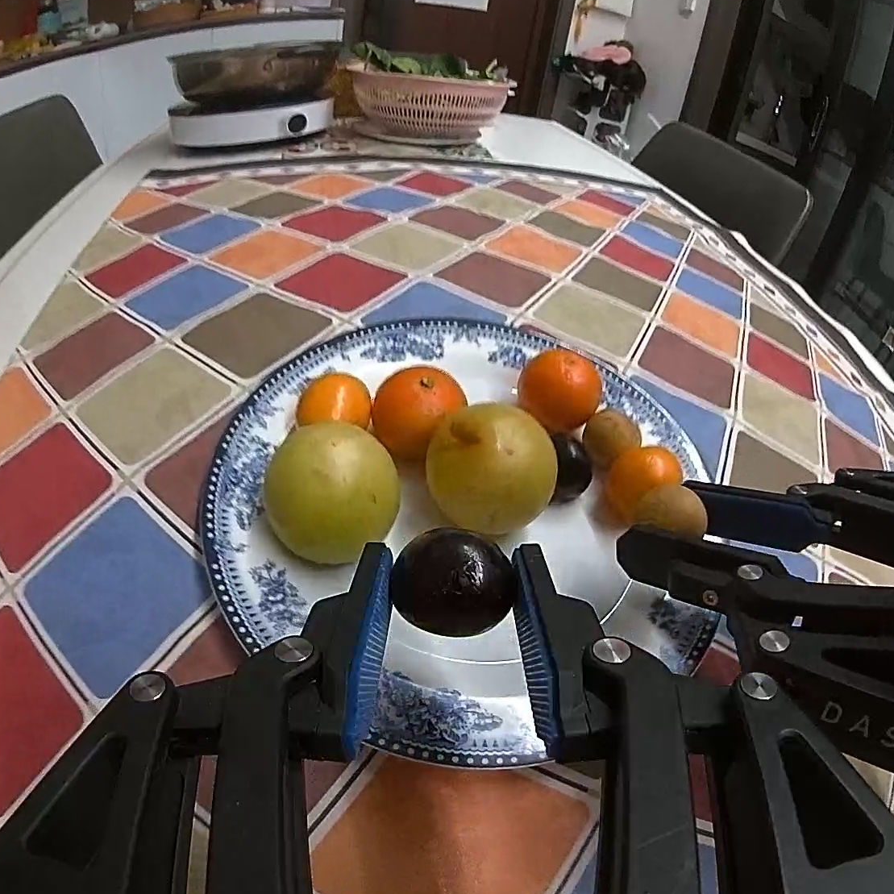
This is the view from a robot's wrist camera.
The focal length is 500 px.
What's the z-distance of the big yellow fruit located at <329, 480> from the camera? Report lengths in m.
0.152 metres.

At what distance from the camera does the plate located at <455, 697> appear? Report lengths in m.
0.138 metres.

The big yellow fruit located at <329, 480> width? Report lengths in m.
0.046 metres.

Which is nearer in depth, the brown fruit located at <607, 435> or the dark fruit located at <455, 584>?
The dark fruit.

